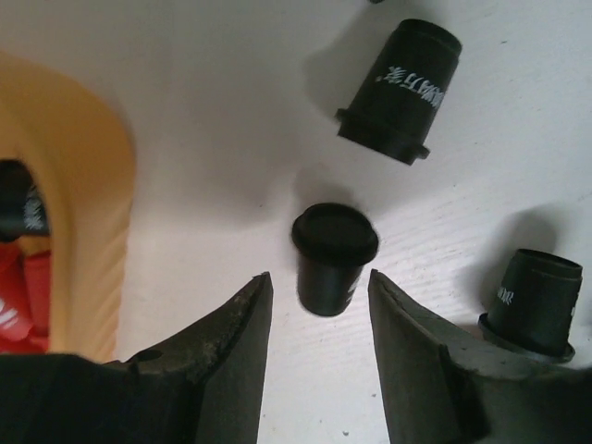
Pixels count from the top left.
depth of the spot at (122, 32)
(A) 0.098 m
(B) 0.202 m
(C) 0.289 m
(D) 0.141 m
(D) 0.141 m
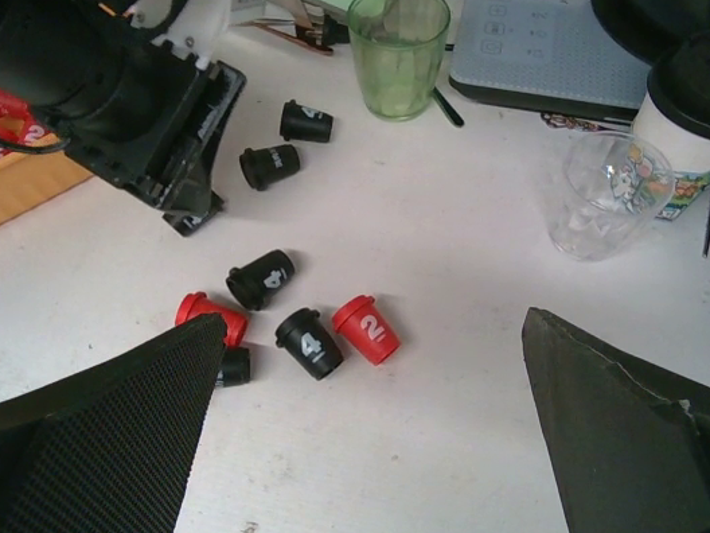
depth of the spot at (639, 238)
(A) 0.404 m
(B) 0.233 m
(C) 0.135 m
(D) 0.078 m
(A) 0.404 m
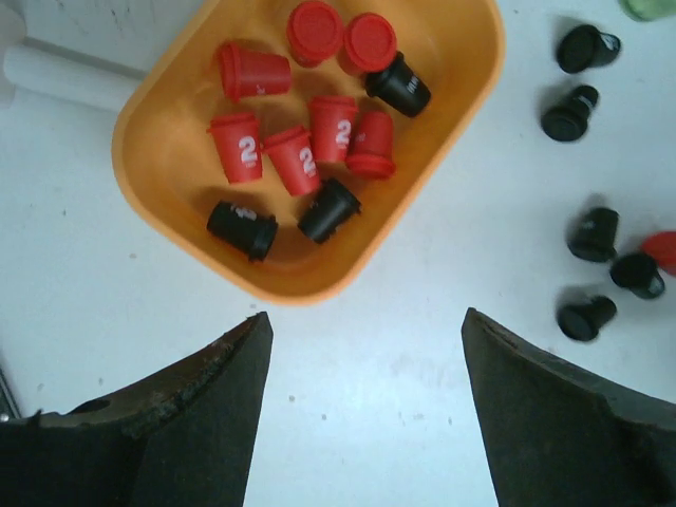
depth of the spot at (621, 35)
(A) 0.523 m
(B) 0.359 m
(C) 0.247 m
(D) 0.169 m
(B) 0.359 m
